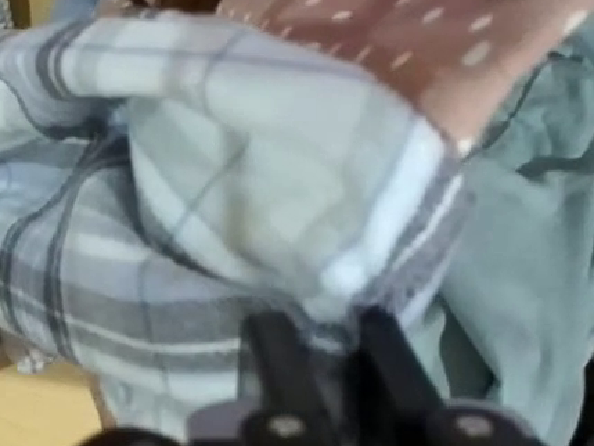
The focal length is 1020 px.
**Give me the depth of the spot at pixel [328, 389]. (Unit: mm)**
169mm.

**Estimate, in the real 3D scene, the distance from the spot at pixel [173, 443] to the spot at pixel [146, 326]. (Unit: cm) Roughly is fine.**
6cm.

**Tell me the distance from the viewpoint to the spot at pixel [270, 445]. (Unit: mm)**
123mm.

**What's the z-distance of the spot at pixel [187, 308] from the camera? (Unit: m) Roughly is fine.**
0.18m.

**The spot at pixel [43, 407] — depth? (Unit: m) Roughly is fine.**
0.65m.

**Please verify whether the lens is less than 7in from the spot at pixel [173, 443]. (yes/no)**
Yes.

